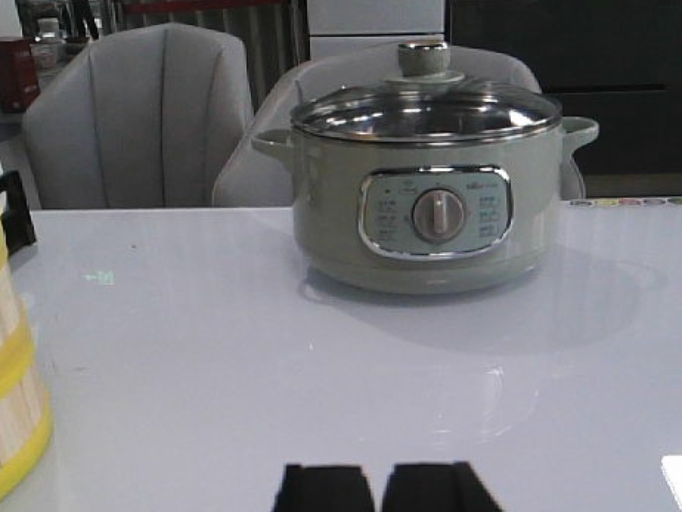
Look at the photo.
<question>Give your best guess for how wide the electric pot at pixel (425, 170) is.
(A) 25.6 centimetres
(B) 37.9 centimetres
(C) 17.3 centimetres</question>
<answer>(A) 25.6 centimetres</answer>
